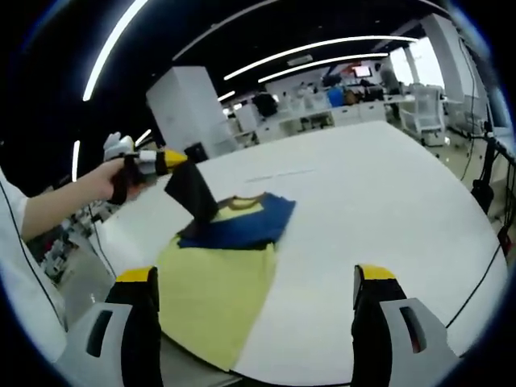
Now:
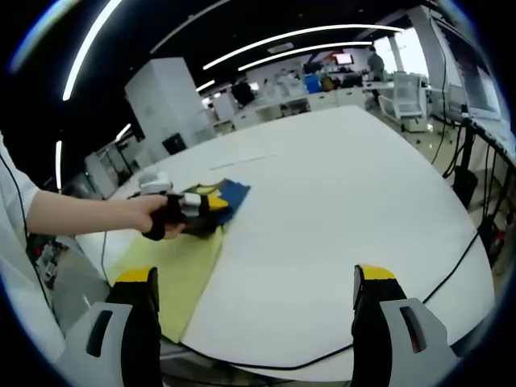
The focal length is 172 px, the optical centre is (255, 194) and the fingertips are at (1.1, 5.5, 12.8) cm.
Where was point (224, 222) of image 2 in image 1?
[275, 240]
